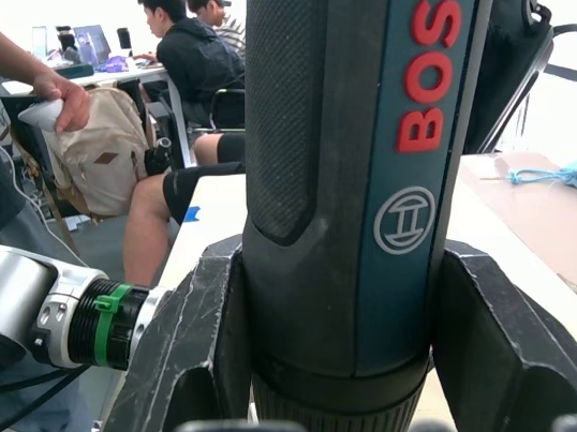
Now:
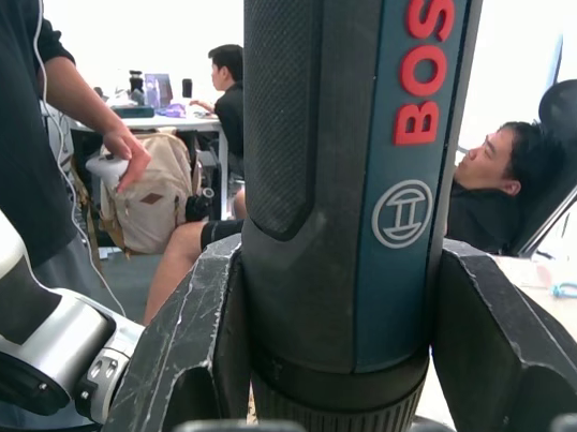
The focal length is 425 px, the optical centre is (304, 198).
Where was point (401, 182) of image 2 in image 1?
moved
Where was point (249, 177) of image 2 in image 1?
on the gripper
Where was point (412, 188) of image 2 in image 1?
moved
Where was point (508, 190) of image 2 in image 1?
hidden
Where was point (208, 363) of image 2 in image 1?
on the gripper
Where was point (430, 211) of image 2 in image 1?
on the gripper
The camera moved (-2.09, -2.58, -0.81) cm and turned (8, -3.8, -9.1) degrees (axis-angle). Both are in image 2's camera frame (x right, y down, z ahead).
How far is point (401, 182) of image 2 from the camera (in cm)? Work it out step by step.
Same point in image 1: it moved, so can't triangulate
Depth ~ 6.2 cm
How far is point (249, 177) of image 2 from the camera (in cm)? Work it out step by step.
Same point in image 1: it moves with the camera, so can't triangulate
Depth ~ 7.1 cm
